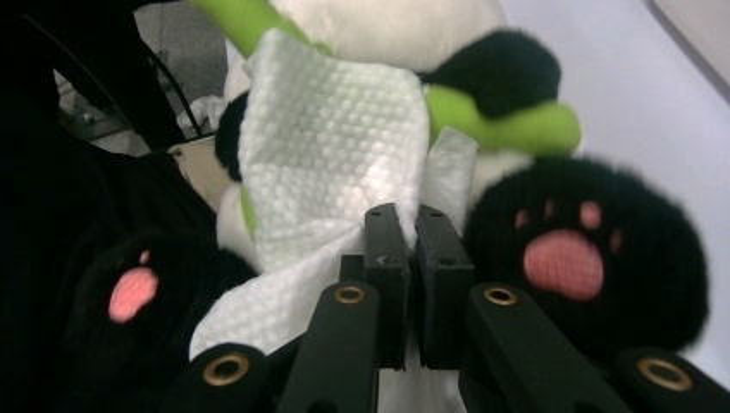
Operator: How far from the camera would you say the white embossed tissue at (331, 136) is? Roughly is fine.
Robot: It's about 14cm away.
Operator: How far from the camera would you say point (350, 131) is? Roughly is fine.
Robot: It's about 14cm away.
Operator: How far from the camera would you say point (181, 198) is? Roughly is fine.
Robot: It's about 36cm away.
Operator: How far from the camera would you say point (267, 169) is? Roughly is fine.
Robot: It's about 13cm away.
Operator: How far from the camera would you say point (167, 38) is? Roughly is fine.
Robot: It's about 146cm away.
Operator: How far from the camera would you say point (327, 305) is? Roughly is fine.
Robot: It's about 7cm away.
